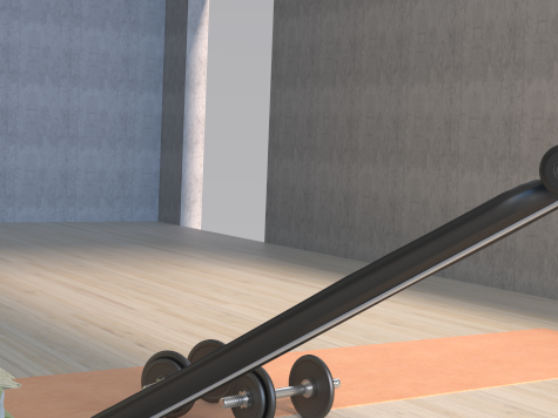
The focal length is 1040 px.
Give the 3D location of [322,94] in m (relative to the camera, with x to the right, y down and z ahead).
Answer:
(0.29, -0.77, 7.02)

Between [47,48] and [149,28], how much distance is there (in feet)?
2.99

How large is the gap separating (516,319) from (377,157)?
217cm

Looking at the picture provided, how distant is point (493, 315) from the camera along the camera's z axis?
4611mm

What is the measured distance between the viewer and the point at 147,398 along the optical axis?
1.96m

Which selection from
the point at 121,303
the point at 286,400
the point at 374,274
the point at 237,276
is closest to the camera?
the point at 374,274

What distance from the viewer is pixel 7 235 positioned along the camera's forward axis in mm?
7577

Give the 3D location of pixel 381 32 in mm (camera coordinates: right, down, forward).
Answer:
(636, -1102, 6438)

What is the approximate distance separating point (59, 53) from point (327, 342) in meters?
5.57

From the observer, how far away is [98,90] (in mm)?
8960

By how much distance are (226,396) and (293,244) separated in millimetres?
4473

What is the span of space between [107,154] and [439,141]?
12.8ft

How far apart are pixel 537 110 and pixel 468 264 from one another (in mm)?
985

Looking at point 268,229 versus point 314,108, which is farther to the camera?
point 268,229

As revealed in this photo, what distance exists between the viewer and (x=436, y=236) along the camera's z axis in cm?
168

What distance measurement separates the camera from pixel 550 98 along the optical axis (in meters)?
5.17

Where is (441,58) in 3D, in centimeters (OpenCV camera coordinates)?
(93, -87, 593)

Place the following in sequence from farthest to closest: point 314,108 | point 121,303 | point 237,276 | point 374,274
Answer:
point 314,108
point 237,276
point 121,303
point 374,274

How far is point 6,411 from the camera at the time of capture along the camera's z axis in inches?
102

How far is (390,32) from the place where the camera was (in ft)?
20.8

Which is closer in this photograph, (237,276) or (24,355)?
(24,355)

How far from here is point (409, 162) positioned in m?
6.19

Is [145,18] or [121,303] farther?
[145,18]
